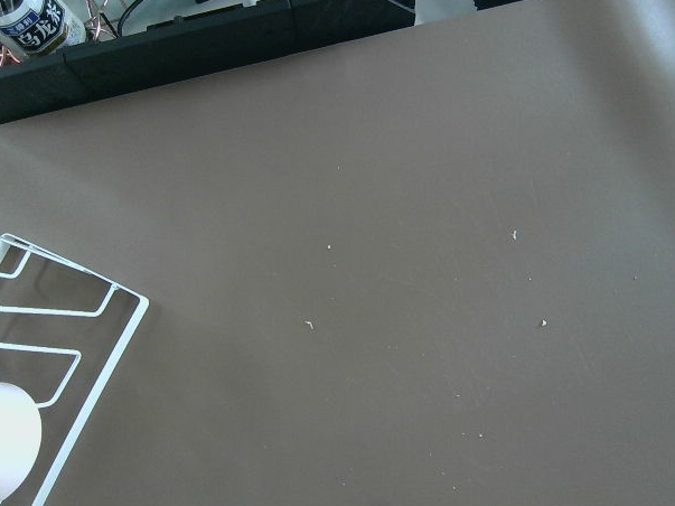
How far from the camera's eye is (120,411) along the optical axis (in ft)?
1.28

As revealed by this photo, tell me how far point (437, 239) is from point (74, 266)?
0.937 ft

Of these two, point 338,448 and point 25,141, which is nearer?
point 338,448

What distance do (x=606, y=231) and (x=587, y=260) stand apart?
2.9 centimetres

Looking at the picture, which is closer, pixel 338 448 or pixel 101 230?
pixel 338 448

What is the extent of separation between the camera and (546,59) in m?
0.45

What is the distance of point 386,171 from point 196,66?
0.19 metres

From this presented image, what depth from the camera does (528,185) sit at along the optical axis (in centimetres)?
42.1

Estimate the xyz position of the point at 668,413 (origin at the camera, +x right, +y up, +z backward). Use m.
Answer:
(0.241, -0.117, -0.377)

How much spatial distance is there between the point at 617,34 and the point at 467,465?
1.251ft

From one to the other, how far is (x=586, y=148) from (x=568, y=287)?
118 millimetres

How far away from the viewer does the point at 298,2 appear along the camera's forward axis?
0.41 m

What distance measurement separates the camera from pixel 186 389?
39.2cm

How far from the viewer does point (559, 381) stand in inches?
15.14

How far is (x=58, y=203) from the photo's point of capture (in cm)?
43.1

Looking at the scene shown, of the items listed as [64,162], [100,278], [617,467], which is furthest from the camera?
[64,162]

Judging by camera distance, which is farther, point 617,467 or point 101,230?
point 101,230

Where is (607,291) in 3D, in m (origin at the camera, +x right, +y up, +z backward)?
(0.207, -0.030, -0.399)

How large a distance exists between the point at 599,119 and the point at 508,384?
23.2cm

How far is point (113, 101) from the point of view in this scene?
45.3 cm

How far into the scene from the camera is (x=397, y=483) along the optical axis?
372 mm

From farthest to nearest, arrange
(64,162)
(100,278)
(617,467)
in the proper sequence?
(64,162)
(100,278)
(617,467)

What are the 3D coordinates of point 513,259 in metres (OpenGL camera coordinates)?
(0.137, -0.005, -0.407)
